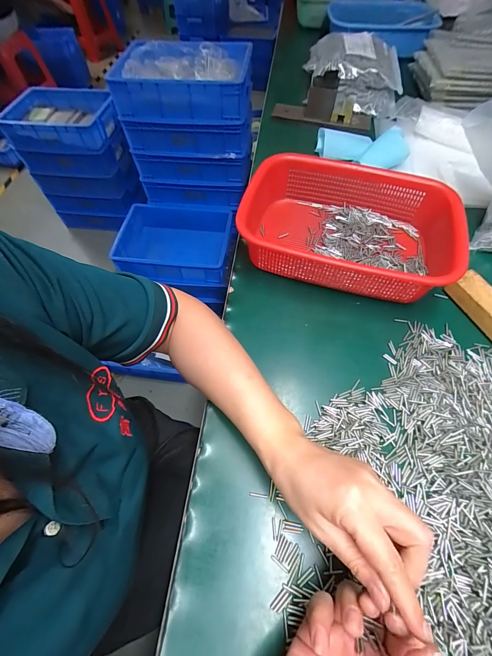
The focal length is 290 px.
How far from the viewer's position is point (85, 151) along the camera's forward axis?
3.842ft

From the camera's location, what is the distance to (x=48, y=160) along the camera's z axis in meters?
1.24

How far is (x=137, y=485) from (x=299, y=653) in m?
0.17

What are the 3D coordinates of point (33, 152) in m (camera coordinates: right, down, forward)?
(-0.867, -0.719, 1.205)

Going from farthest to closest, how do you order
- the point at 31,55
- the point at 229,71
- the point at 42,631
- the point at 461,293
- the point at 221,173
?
the point at 31,55, the point at 221,173, the point at 229,71, the point at 461,293, the point at 42,631

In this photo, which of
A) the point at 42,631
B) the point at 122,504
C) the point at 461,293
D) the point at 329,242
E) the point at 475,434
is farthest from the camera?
the point at 329,242

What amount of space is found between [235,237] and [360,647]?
1226mm

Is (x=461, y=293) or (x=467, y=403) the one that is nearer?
(x=467, y=403)

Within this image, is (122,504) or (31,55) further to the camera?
(31,55)

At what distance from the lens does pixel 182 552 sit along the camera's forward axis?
0.27 m

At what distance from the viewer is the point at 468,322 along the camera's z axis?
388 mm

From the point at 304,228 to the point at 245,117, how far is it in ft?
2.26

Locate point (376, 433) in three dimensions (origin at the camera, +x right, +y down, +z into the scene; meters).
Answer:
(0.140, 0.113, 0.316)

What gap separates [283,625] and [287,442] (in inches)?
5.80

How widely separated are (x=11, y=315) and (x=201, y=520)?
0.24 m

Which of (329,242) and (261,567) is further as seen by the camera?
(329,242)

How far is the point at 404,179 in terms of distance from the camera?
1.440ft

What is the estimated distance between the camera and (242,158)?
1008 millimetres

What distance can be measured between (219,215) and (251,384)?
1.04 meters

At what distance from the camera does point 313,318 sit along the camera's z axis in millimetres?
395

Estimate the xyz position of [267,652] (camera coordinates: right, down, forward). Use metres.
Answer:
(0.017, 0.259, 0.235)

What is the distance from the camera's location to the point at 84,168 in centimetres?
124.3

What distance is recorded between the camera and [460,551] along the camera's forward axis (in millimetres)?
263
